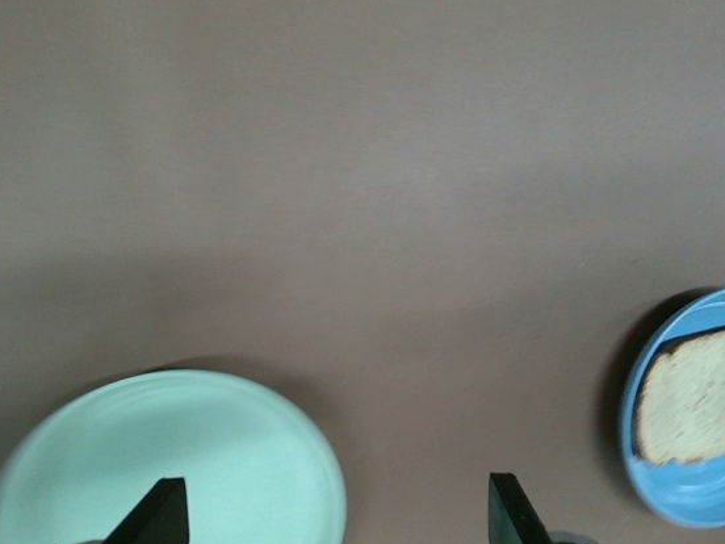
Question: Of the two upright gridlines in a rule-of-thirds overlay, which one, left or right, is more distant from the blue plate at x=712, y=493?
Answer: left

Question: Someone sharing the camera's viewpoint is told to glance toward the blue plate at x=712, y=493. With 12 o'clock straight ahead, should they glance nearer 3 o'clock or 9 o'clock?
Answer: 3 o'clock

